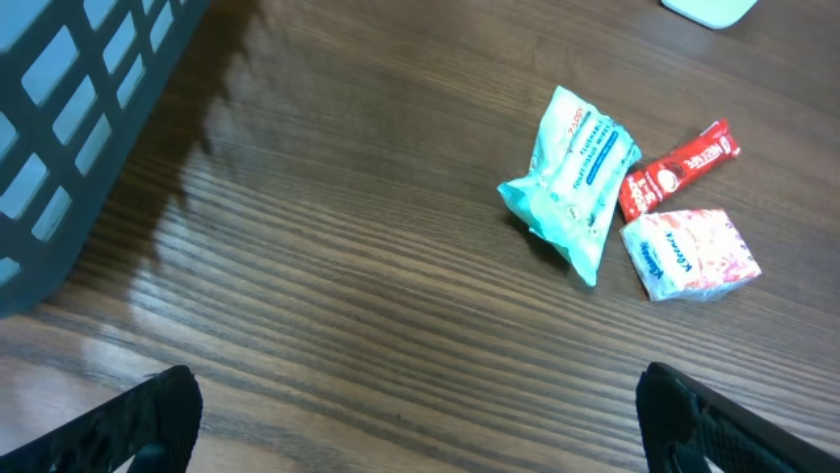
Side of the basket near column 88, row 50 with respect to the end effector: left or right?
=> Hmm, left.
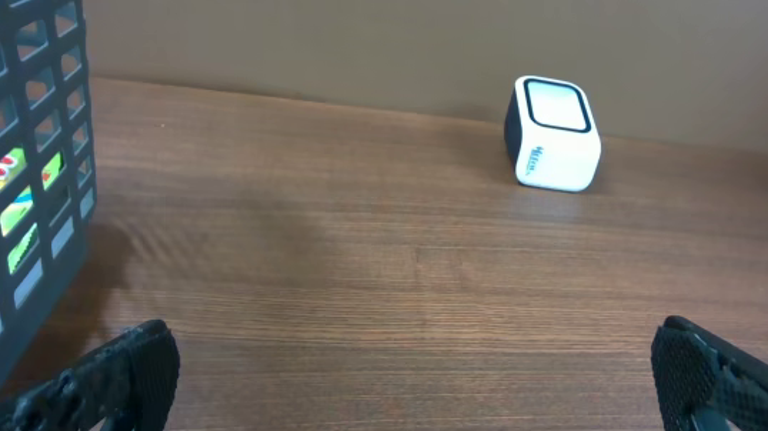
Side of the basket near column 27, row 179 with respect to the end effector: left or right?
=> Hmm, left.
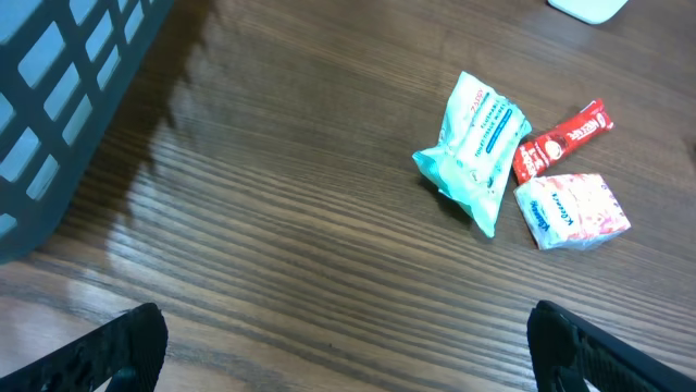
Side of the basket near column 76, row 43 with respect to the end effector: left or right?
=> Hmm, left.
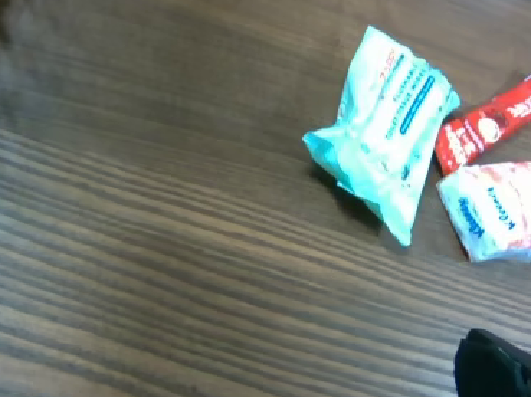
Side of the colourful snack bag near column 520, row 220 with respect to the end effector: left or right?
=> Hmm, right.
